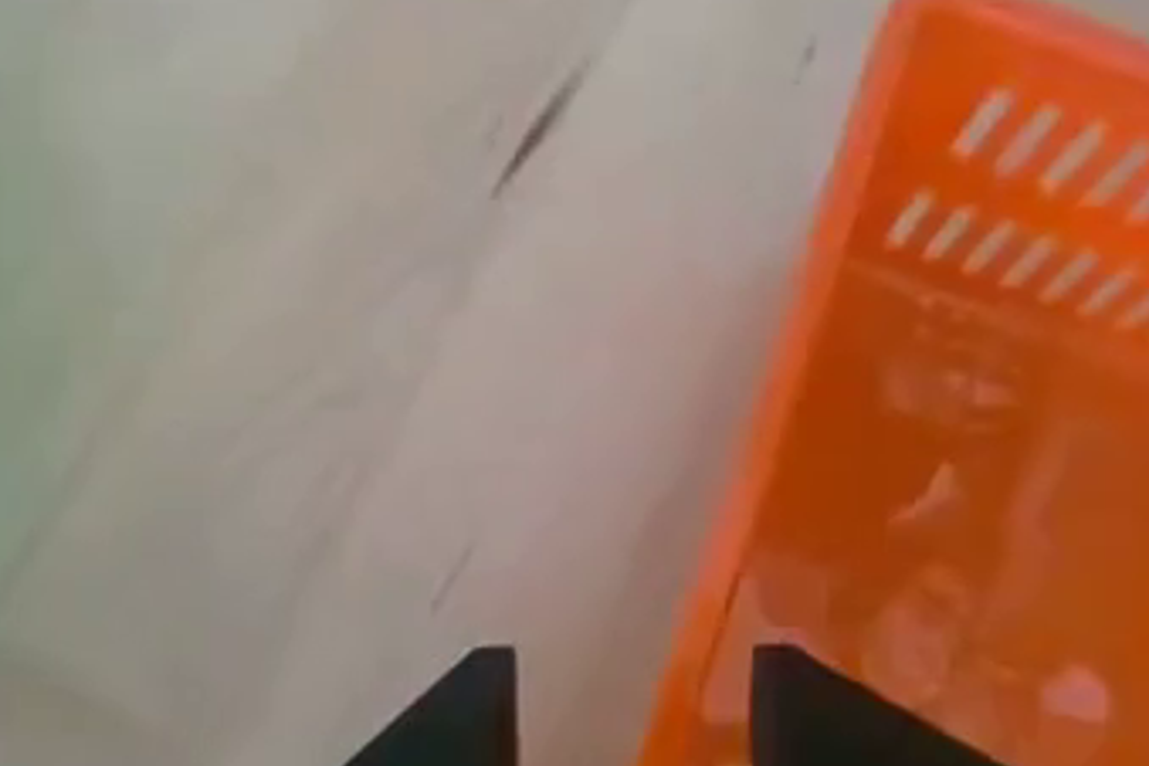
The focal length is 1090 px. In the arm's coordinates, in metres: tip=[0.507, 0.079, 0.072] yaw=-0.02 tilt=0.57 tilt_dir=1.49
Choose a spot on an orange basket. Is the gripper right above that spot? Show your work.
Orange basket: at (1079, 567)
Where the gripper would land: (577, 732)
Gap right in the image ~ 0.088 m
Gap up in the image ~ 0.029 m
Image right, in the arm's axes = (cos(yaw), sin(yaw)) = (cos(-0.02), sin(-0.02)) = (1.000, -0.020)
Image up, in the arm's axes = (-sin(yaw), cos(yaw)) = (0.020, 1.000)
Move = gap right * image right + gap up * image up = 0.088 * (1.000, -0.020) + 0.029 * (0.020, 1.000) = (0.089, 0.027) m
Goal = tip + move = (0.507, 0.079) + (0.089, 0.027) = (0.596, 0.106) m
Length of the move = sqrt(0.089**2 + 0.027**2) = 0.093 m
Lined up (within 0.02 m)? 0.093 >= 0.02, so no
